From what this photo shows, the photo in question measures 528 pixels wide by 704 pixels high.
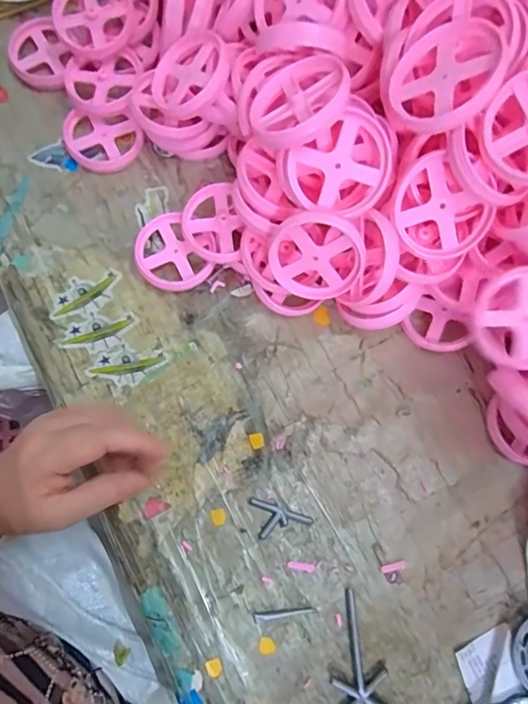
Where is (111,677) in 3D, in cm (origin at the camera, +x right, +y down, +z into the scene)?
(-11.4, 24.5, 32.5)

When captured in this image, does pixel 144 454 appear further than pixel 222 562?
No

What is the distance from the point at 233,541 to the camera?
0.327 metres

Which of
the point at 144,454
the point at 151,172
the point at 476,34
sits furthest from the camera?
the point at 151,172

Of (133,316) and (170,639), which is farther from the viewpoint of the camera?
(133,316)

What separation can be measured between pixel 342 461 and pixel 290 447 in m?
0.040

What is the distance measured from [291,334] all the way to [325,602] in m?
0.202

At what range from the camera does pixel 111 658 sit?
333mm

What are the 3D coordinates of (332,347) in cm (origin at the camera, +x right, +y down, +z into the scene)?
(5.4, -0.1, 37.8)

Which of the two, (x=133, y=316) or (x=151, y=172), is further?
(x=151, y=172)

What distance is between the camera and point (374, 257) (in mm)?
326

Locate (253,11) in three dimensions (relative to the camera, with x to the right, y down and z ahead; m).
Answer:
(-0.009, -0.252, 0.382)

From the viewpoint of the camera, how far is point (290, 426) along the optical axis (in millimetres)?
357

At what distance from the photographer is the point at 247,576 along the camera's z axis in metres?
0.321

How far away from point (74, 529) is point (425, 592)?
27.7cm

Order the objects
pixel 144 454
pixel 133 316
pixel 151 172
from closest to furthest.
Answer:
pixel 144 454 < pixel 133 316 < pixel 151 172

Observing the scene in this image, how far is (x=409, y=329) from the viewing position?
372 millimetres

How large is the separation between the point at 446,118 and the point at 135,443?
263 mm

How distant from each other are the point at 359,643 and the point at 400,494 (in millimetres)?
109

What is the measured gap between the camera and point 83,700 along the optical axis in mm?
231

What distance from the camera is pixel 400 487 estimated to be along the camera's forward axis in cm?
34.8

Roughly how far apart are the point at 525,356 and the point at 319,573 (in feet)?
0.666

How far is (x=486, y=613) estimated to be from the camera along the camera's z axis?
1.065ft
